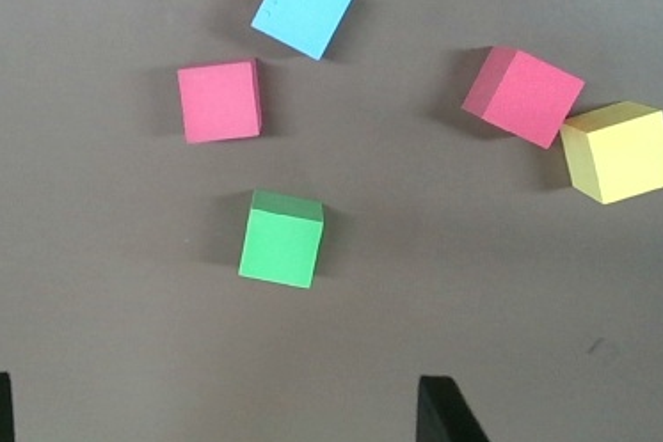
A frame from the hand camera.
1. Once the image is turned upside down by a half-turn rotation, is the pink-red block at <523, 94> on the right or left of the green block at <285, 224>?
[A] left [B] right
A
2. In a mirrored copy of this image, which would be further left, the pink-red block at <523, 94> or the green block at <285, 224>?
[A] the green block [B] the pink-red block
B
